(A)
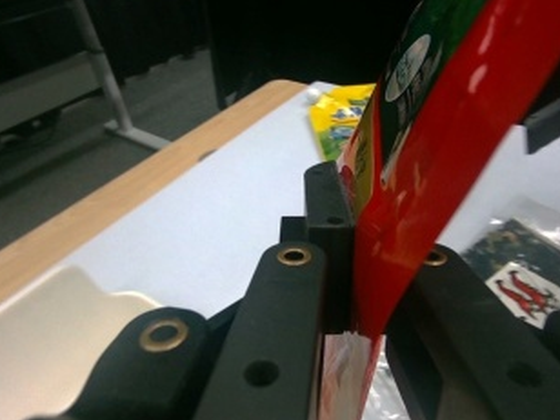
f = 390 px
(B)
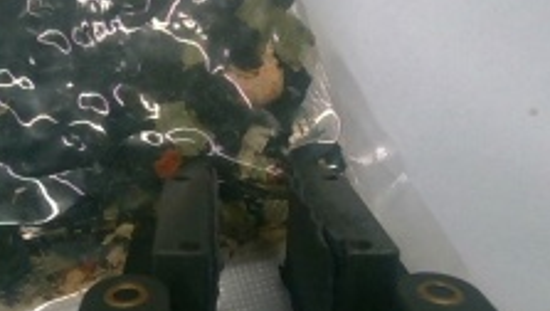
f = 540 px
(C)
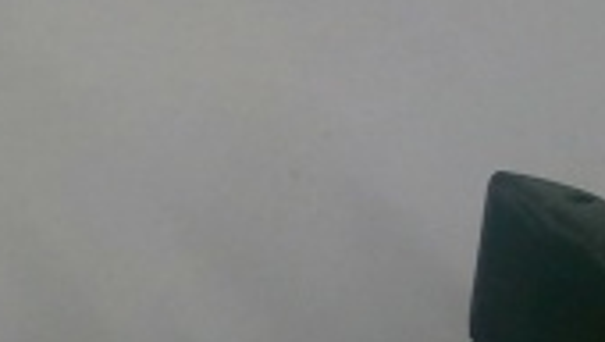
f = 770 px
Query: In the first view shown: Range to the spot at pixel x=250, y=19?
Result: Approximately 1406 mm.
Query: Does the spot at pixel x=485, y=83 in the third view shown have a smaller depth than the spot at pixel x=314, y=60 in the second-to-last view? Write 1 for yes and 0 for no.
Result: 0
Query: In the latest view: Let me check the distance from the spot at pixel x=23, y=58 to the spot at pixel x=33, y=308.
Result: Approximately 69 mm.
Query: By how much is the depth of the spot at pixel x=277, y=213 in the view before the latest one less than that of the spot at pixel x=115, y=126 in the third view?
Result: 77 mm.
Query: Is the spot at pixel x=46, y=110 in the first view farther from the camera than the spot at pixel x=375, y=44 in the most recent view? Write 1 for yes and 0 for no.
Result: 1
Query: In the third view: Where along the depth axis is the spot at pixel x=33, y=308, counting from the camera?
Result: Approximately 148 mm.
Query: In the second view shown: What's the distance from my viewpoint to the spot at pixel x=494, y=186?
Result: Approximately 123 mm.
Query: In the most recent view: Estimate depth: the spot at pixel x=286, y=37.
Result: Approximately 197 mm.
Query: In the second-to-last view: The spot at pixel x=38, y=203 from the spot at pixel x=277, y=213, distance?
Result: Approximately 42 mm.
